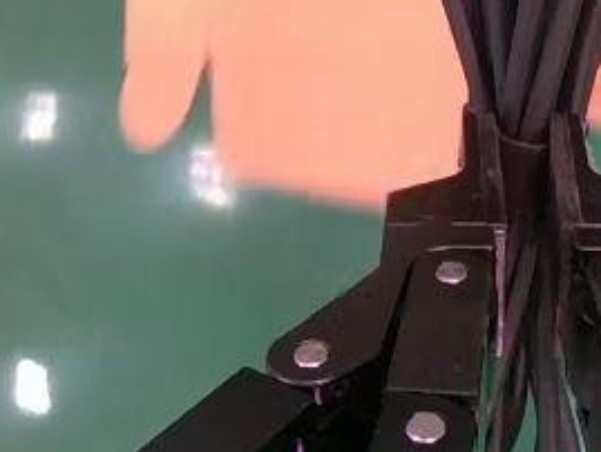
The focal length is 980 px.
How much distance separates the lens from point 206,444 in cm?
9.9

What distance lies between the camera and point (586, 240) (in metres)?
0.127

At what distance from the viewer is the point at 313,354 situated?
111 mm

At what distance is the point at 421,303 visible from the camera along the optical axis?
116 millimetres

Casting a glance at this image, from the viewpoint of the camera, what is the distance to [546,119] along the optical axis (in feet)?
0.487

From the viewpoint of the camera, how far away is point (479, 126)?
152 mm
